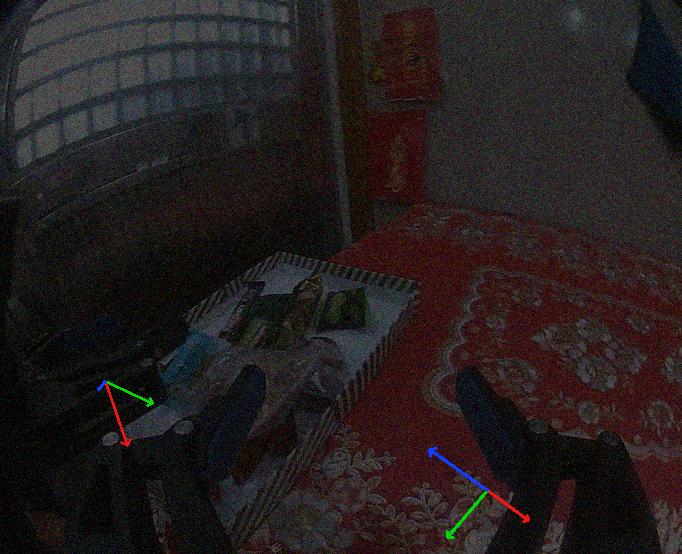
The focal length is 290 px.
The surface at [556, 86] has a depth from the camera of 404 millimeters.
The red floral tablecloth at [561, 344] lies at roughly 248 millimeters from the camera.
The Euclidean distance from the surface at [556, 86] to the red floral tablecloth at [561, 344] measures 604 millimeters.
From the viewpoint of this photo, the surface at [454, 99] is 580 millimeters away.
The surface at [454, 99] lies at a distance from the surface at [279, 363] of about 721 millimeters.
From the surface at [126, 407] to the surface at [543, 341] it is 362 millimeters.
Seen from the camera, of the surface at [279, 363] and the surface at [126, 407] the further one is the surface at [279, 363].
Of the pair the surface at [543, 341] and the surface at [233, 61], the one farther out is the surface at [233, 61].
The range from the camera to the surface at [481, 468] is 158 millimeters.
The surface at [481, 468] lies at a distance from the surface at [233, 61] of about 720 millimeters.
